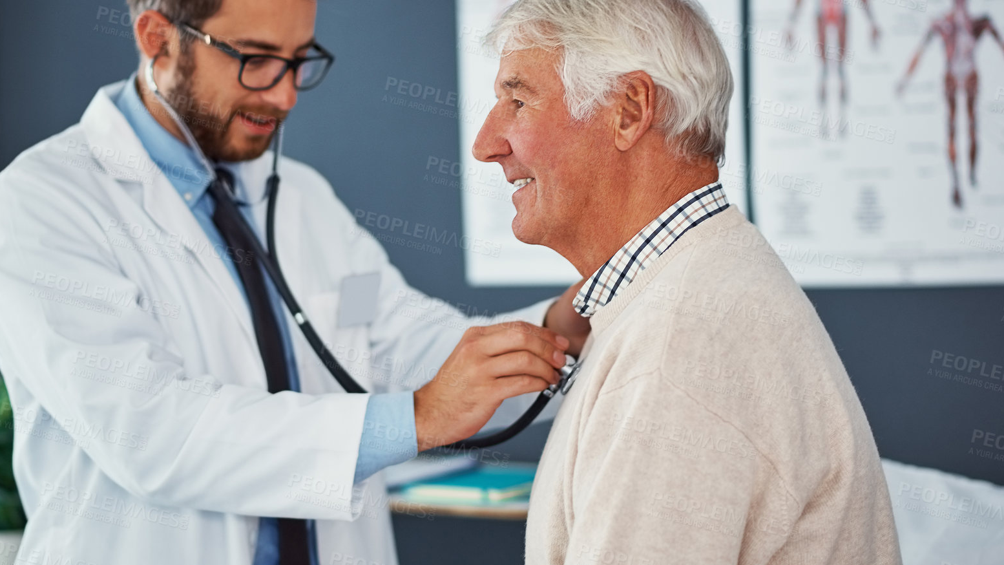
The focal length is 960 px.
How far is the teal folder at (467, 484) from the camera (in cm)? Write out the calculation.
Endpoints: (399, 491), (531, 491)
True span ≈ 32.4 cm
Span in the image = 531 − 399 = 132 px
Distance from the camera = focal length × true span ÷ span in the image = 960 × 32.4 ÷ 132 = 235.6 cm
